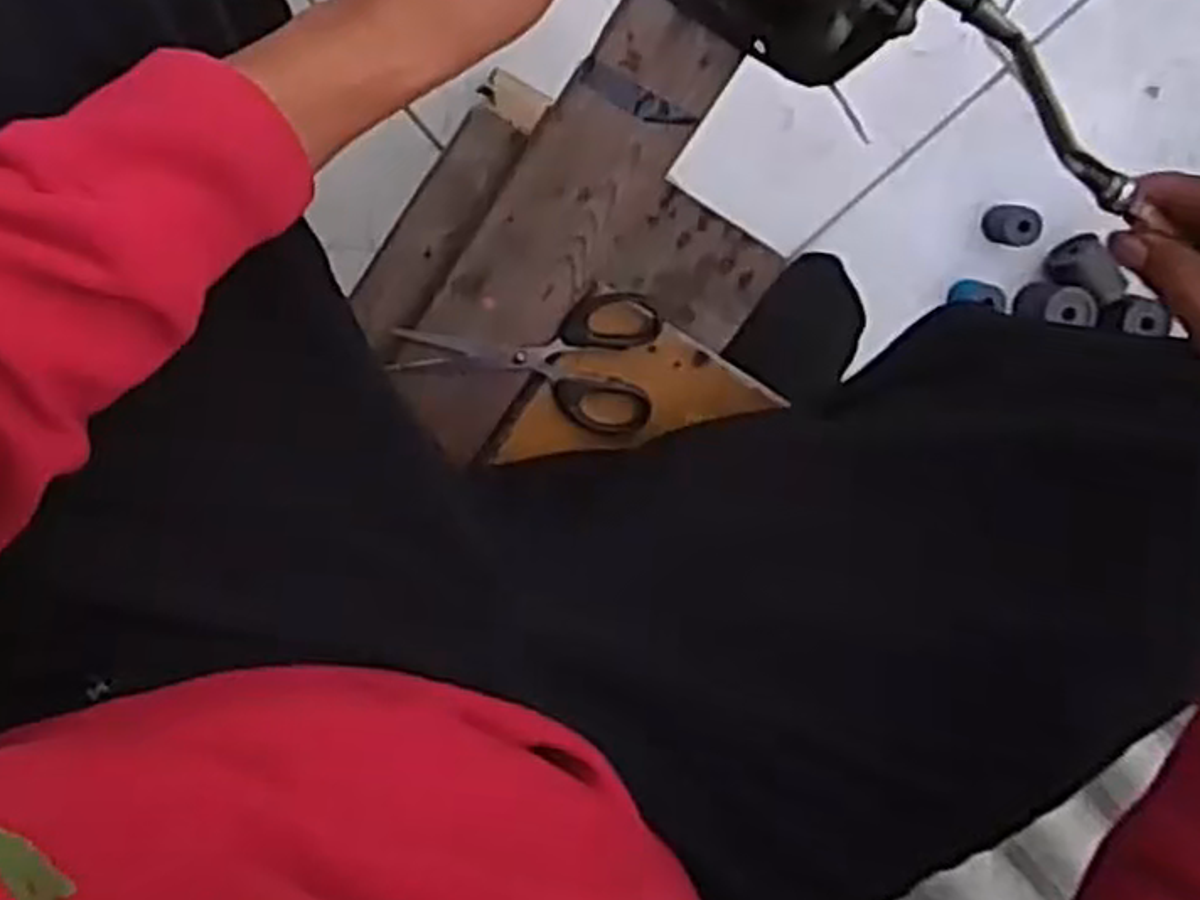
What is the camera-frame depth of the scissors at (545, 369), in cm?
61.9
